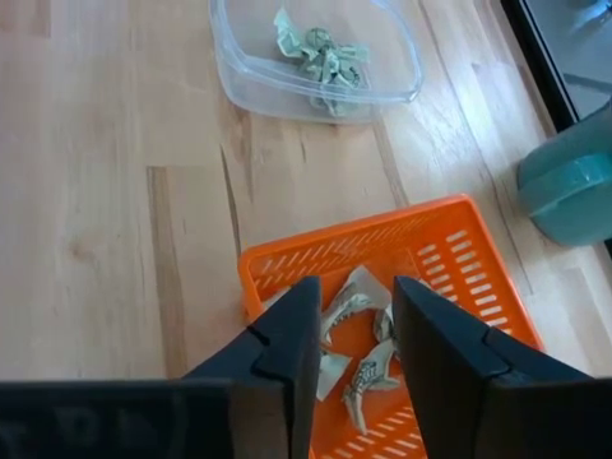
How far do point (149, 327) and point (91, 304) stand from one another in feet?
0.094

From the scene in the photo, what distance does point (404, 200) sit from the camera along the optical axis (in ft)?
0.989

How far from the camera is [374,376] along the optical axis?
22.8 centimetres

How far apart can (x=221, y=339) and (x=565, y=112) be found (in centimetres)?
41.5

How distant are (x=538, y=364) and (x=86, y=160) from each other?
0.227m

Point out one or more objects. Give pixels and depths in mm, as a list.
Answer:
- tray (481,276): 246 mm

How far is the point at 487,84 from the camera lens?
0.402 m

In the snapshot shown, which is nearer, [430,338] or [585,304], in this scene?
[430,338]

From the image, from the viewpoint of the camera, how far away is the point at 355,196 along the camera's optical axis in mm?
285

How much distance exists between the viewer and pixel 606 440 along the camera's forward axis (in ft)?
0.128

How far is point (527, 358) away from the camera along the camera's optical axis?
0.064m

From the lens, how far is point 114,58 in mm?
251

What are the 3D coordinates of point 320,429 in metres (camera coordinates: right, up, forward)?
(0.008, -0.103, 0.214)

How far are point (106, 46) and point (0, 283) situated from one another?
0.148 metres

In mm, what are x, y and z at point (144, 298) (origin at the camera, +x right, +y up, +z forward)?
(-79, -34, 209)

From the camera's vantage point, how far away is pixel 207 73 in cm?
27.3

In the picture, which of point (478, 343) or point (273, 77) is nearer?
point (478, 343)

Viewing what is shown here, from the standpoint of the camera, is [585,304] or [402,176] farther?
[585,304]
